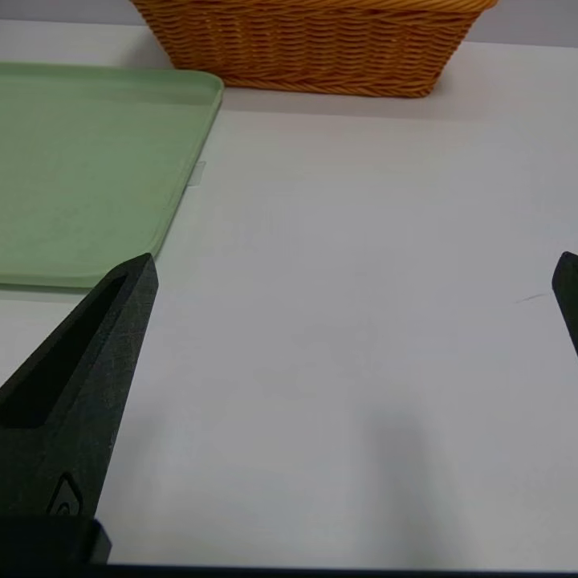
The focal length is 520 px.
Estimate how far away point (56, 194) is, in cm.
32.3
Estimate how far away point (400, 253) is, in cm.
29.4
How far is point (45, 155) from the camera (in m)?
0.358
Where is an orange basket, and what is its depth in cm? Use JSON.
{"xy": [345, 46], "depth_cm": 40.8}
